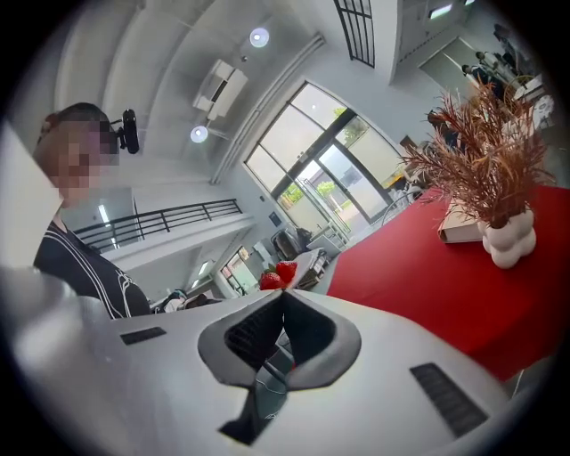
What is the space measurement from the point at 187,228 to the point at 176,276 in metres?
2.56

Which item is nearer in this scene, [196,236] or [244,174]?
[196,236]

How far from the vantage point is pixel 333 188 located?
3627mm

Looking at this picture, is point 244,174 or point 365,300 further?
point 244,174

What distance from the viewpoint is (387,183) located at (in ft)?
9.27

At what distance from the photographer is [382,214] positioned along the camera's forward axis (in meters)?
3.07

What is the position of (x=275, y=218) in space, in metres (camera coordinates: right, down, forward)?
(-0.324, -0.224, 4.349)

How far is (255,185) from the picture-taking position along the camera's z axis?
4.45 metres

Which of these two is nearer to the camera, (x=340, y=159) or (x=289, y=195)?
(x=340, y=159)

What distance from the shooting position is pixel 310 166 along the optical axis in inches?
148.13

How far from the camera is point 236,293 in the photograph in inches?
256.73

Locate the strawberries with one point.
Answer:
(281,272)

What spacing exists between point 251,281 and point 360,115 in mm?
7417

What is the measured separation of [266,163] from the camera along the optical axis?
14.324 ft

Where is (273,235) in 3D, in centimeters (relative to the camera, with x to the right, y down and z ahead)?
(-38.0, 32.6, 431.9)

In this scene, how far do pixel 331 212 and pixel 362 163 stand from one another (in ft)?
5.22

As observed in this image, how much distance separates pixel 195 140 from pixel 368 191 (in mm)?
5023

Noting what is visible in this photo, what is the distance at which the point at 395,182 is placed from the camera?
8.307 ft
